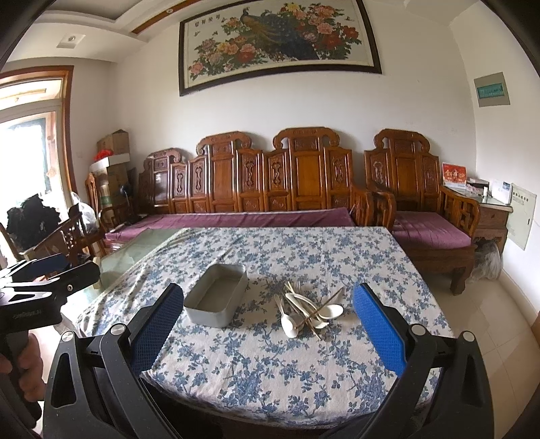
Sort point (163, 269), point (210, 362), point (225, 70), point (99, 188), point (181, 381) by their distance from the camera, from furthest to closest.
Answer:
point (99, 188) → point (225, 70) → point (163, 269) → point (210, 362) → point (181, 381)

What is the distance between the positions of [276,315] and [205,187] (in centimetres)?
151.8

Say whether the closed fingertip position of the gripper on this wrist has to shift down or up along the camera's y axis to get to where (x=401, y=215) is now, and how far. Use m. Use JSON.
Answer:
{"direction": "up", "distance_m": 0.127}

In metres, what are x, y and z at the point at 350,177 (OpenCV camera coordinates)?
(0.625, -0.387, 1.473)

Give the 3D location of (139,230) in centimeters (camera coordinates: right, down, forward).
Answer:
(-107.2, 2.0, 148.9)

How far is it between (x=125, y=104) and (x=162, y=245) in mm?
2130

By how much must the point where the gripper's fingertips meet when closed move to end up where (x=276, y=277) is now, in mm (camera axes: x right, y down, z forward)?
(24, 116, 506)

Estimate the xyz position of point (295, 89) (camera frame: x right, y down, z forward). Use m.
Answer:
(0.219, -1.115, 1.405)

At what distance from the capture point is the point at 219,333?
1.421 feet

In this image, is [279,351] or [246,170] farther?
[246,170]

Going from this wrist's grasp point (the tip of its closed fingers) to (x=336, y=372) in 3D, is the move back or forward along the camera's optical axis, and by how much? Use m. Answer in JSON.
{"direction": "forward", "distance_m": 0.181}

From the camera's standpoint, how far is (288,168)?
1.576 metres

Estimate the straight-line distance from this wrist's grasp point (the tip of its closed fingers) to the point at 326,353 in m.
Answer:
0.338

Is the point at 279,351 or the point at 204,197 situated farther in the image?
the point at 204,197

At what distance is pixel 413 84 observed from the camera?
1.113 meters

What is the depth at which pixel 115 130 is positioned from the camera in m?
1.855

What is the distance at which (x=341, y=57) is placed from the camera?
1.187 metres

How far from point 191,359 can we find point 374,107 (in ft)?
6.119

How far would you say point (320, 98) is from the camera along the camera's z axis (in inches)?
54.68

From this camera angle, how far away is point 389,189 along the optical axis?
140.6 cm

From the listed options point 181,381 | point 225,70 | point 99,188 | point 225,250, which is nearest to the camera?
point 181,381

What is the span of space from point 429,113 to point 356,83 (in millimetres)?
693

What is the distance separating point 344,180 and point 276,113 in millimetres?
769

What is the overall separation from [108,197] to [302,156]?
1.937 metres

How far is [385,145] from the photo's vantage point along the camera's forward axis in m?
1.368

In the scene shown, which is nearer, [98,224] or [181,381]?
[181,381]

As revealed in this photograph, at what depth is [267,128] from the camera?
5.170 feet
